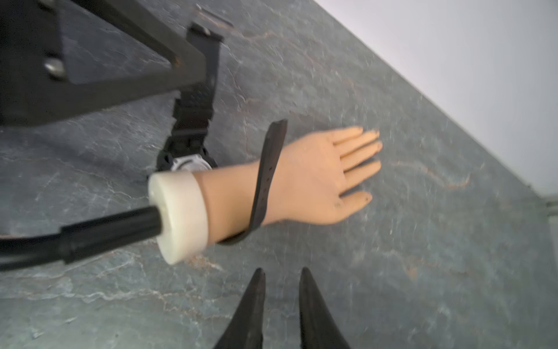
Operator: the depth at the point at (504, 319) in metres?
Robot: The z-distance from the camera to the point at (504, 319) is 0.259 m.
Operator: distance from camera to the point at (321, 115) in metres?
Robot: The picture puts the point at (321, 115) at a depth of 0.265 m.
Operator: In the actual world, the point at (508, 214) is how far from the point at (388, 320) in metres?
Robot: The vector from the point at (508, 214) to the point at (388, 320) has a length of 0.325 m.
